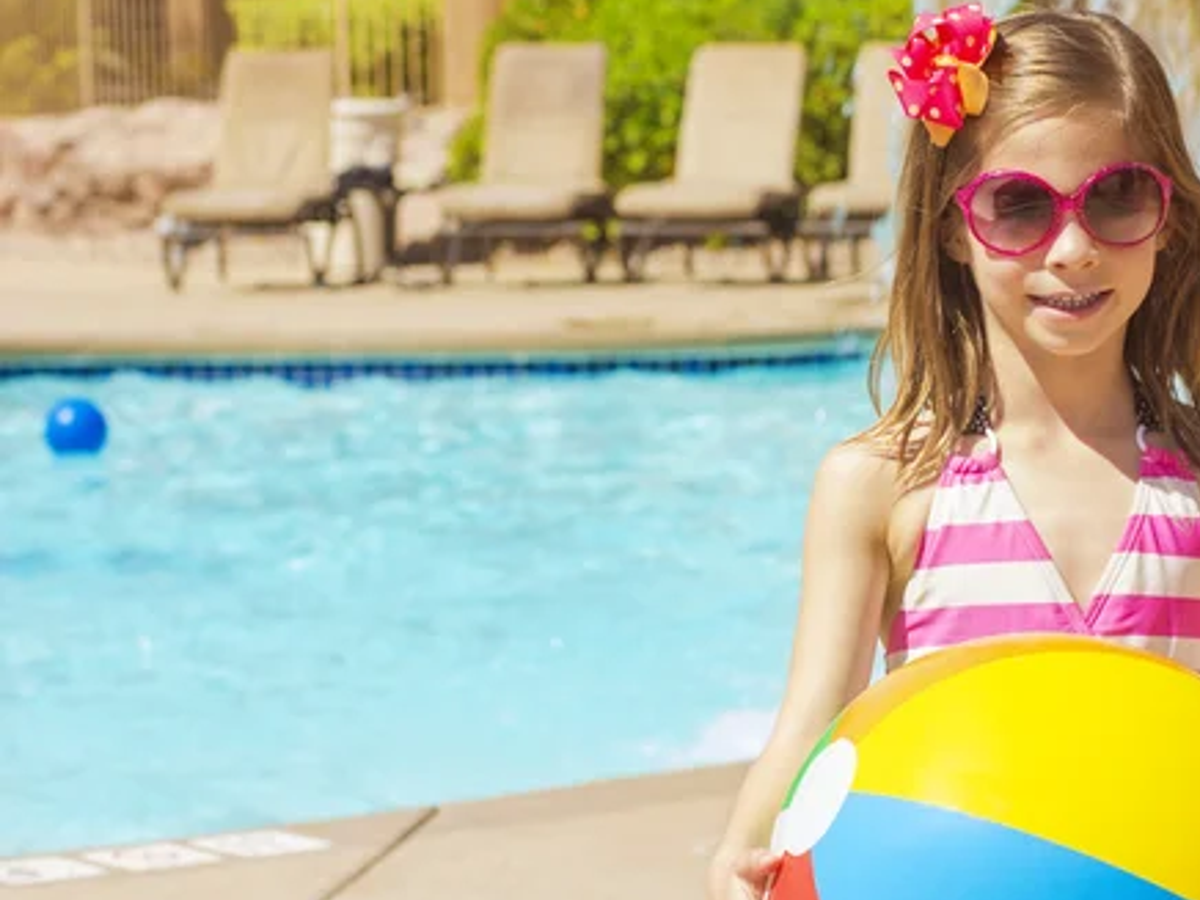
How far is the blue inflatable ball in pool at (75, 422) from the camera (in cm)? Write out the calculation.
Opposite edges: (44, 426), (107, 426)
Physical span ≈ 26.5 cm
Apparent span = 107 − 44 = 63 px
Focal length ≈ 2570 px
Distance = focal length × physical span ÷ apparent span = 2570 × 26.5 ÷ 63 = 1081.0 cm
